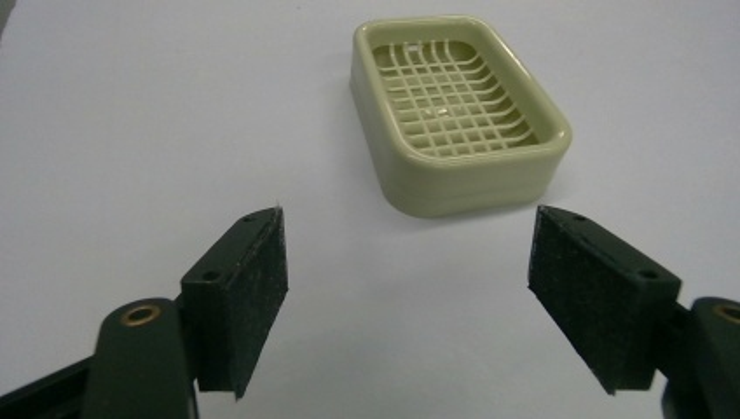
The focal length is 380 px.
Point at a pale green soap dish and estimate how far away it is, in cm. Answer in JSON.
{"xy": [466, 126], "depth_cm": 19.8}
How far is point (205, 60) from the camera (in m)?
0.245
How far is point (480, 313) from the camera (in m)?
0.149
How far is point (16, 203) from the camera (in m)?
0.171
